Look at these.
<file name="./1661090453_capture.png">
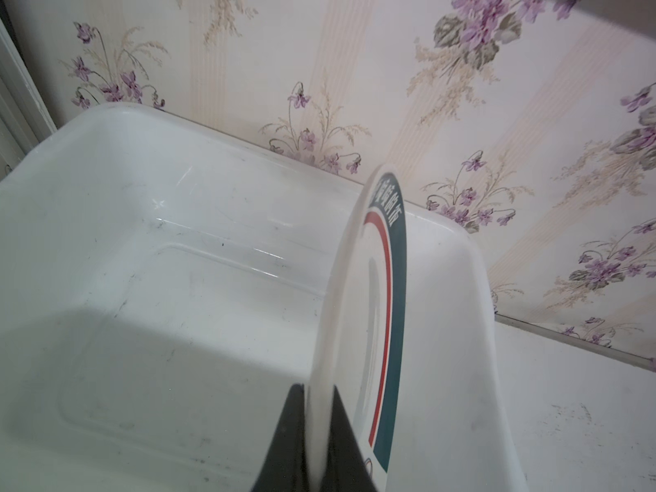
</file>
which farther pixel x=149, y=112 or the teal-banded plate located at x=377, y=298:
pixel x=149, y=112
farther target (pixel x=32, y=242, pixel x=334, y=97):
pixel x=334, y=97
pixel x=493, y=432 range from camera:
20.8cm
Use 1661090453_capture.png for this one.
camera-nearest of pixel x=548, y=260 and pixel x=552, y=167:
pixel x=552, y=167
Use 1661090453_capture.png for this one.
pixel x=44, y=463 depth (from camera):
22.2cm
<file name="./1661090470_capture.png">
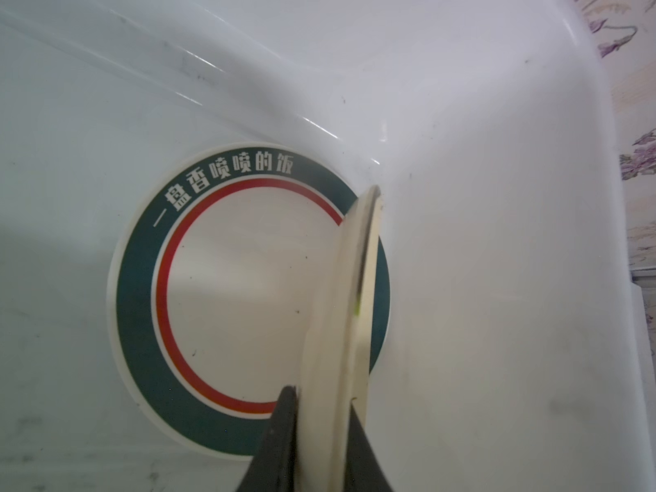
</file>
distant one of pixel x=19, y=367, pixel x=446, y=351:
pixel x=446, y=351
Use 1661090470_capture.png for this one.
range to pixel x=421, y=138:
22.2cm
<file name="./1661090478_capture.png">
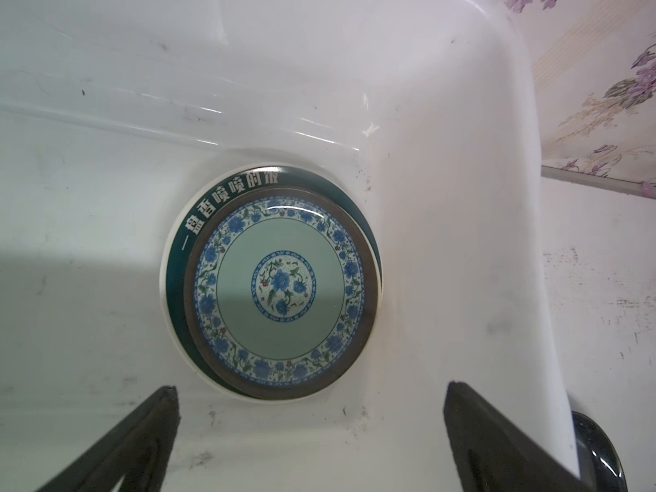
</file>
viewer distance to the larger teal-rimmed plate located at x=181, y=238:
20.2cm
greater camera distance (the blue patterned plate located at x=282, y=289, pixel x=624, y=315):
pixel x=624, y=315
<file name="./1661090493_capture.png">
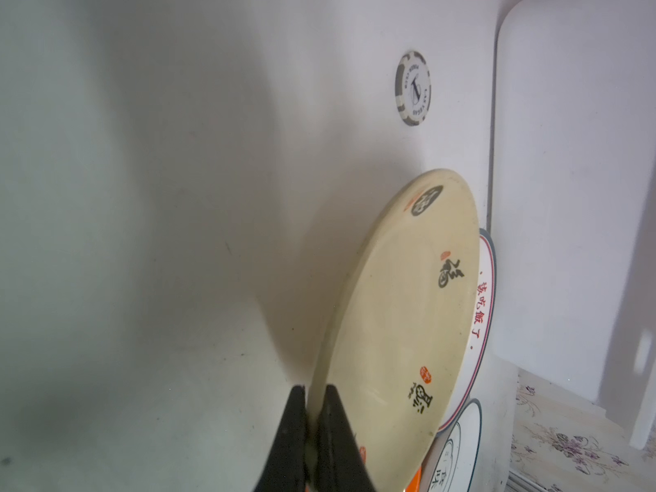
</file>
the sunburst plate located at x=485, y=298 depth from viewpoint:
32.0cm
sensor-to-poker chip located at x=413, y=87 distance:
17.8cm
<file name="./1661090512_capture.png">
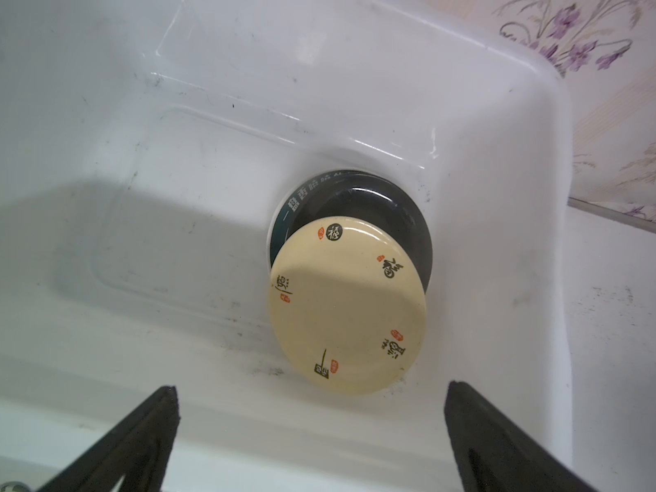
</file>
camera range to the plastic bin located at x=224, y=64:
28.2cm
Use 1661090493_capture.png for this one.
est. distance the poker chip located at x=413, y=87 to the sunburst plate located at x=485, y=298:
24.0cm
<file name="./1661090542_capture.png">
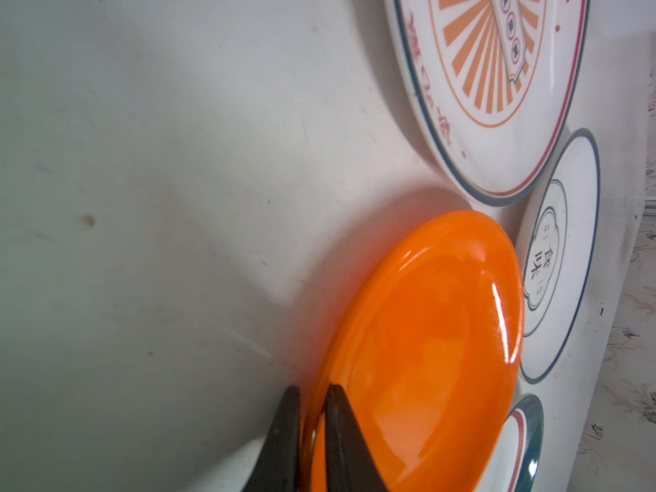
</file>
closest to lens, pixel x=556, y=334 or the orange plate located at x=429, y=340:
the orange plate located at x=429, y=340
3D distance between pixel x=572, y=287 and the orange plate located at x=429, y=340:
24.5cm
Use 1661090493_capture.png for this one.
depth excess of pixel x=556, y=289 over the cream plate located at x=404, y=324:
12.6cm
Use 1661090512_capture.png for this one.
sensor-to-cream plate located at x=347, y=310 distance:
23.9cm
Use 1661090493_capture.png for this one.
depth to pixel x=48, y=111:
6.3cm
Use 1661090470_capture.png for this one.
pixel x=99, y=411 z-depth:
13.5cm
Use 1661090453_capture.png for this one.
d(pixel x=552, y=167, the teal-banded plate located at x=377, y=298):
28.3cm
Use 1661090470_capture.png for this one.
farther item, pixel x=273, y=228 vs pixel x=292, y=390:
pixel x=273, y=228
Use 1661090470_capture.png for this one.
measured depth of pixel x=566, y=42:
15.2cm
